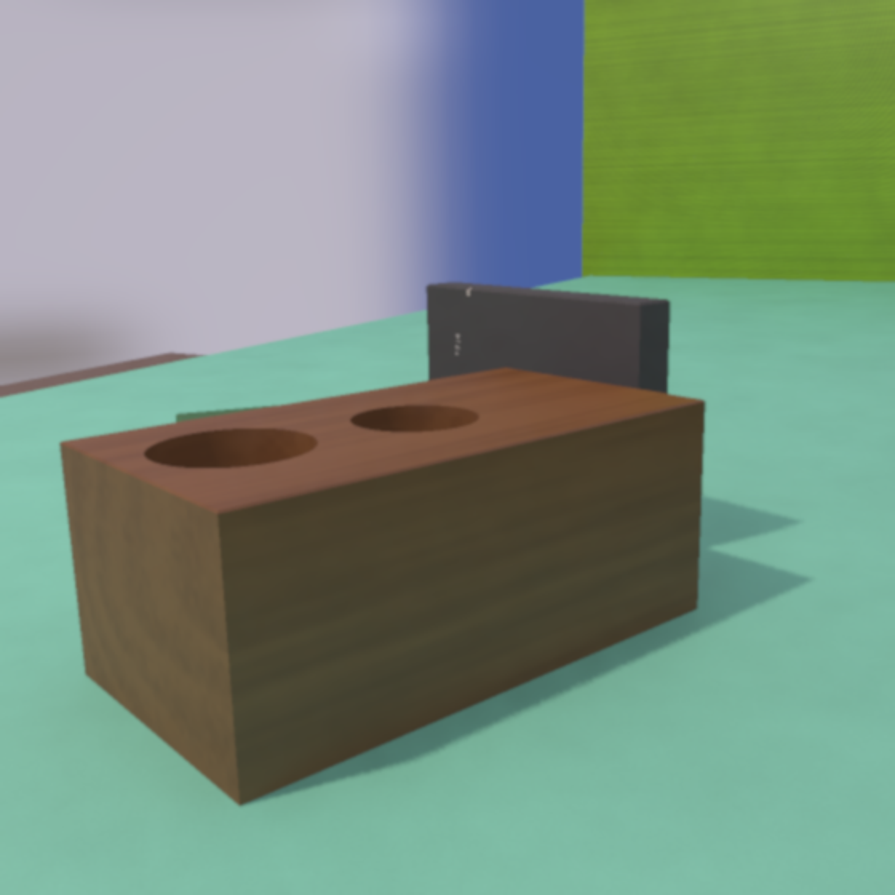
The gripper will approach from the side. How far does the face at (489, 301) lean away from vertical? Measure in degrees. 0
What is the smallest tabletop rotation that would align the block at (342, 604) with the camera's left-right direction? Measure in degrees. 40
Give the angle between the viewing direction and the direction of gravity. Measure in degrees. 76
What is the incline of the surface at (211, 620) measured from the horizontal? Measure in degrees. 90
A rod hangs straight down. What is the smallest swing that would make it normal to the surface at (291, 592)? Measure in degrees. 90
